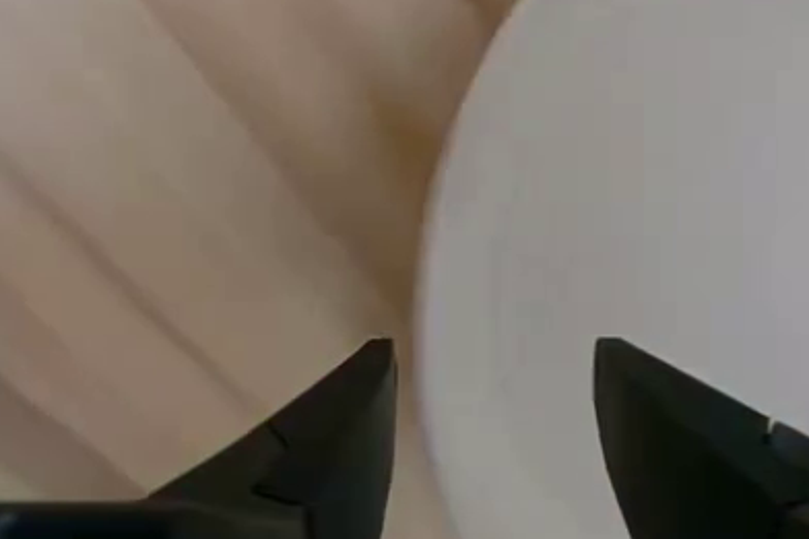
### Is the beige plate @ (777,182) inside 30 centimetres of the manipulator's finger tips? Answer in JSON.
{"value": true}

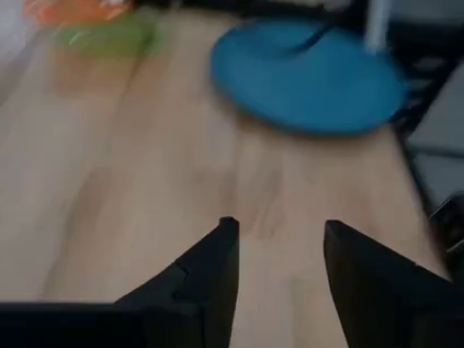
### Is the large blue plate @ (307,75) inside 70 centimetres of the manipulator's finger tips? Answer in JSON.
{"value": true}

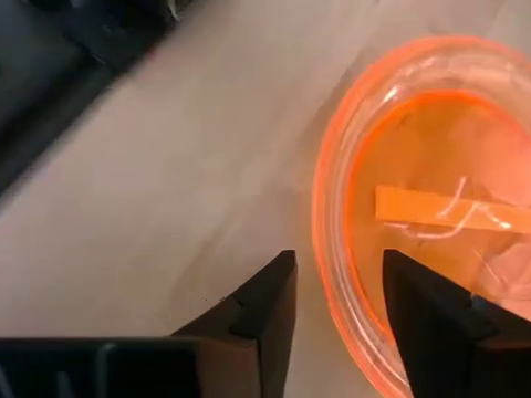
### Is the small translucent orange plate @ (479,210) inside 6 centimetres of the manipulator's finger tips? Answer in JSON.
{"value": false}

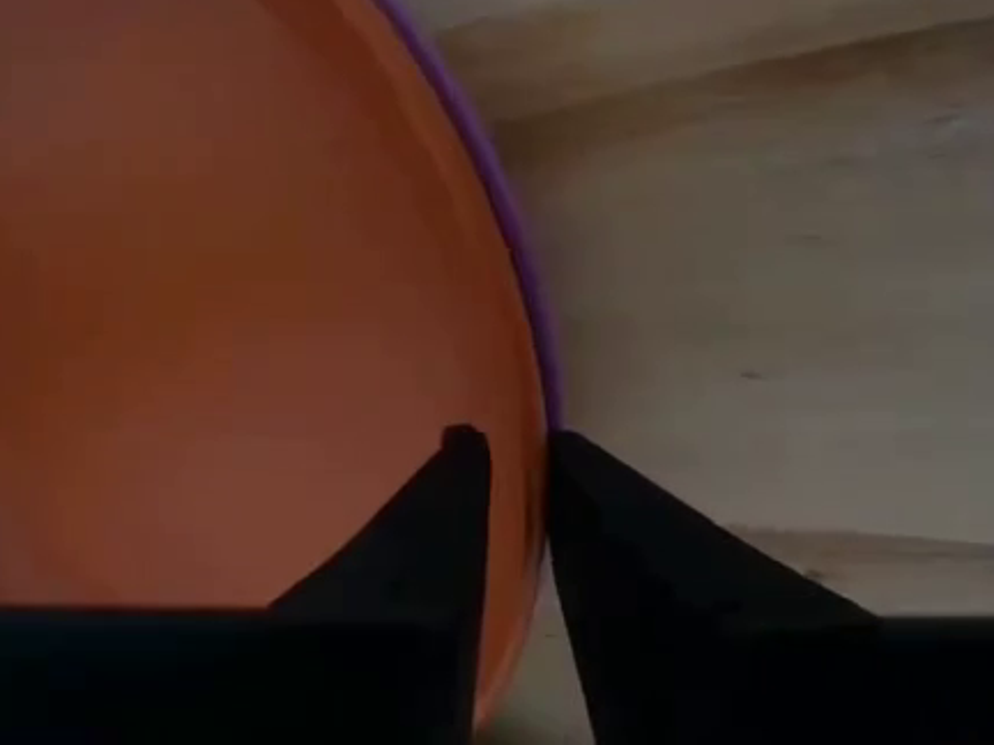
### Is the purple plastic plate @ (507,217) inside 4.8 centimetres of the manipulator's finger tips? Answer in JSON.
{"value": true}

